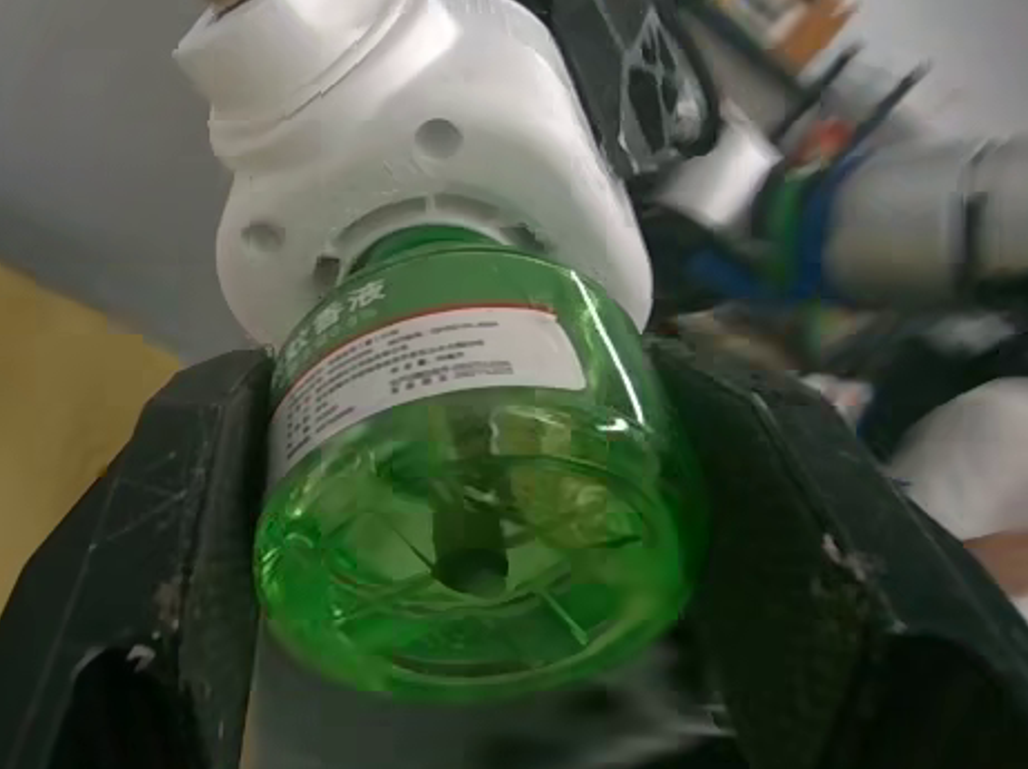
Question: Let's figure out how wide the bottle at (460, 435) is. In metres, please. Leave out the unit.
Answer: 0.034

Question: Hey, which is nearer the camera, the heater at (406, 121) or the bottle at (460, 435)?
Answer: bottle

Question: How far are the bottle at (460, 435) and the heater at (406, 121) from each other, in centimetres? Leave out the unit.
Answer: 4.4

